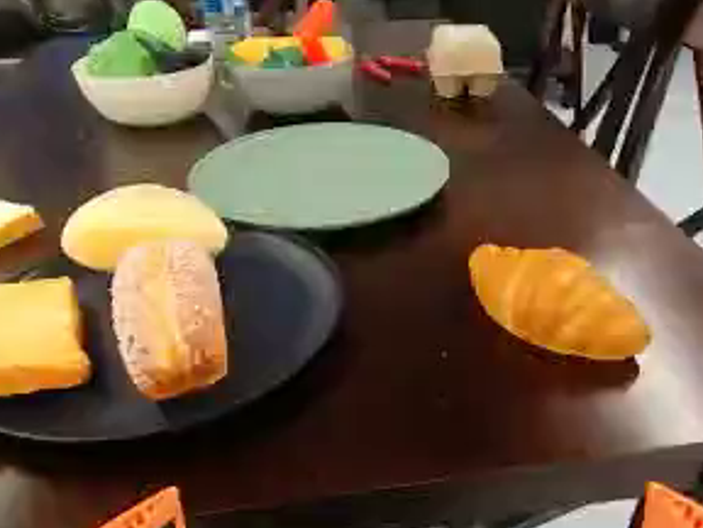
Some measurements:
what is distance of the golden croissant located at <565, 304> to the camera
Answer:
From the viewpoint of this photo, the golden croissant located at <565, 304> is 14.0 in away.
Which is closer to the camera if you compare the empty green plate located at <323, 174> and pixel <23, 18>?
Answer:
Of the empty green plate located at <323, 174> and pixel <23, 18>, the camera is closer to the empty green plate located at <323, 174>.
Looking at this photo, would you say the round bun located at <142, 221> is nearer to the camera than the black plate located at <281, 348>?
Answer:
No
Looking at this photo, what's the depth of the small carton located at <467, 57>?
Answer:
The small carton located at <467, 57> has a depth from the camera of 32.0 in.
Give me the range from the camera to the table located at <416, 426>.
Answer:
Along the camera's viewing axis, the table located at <416, 426> is 12.6 in out.
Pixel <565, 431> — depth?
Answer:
The camera sees pixel <565, 431> at a depth of 12.0 in.
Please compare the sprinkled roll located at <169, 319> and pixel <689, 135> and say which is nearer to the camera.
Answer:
Between the sprinkled roll located at <169, 319> and pixel <689, 135>, the one closer to the camera is the sprinkled roll located at <169, 319>.
